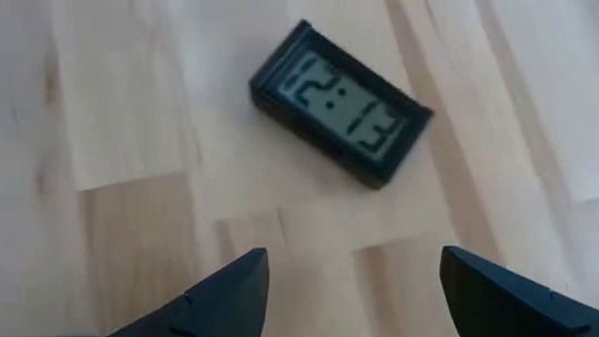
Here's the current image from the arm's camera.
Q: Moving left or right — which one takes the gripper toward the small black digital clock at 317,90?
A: left
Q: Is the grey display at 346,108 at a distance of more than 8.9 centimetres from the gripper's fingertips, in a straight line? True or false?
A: false
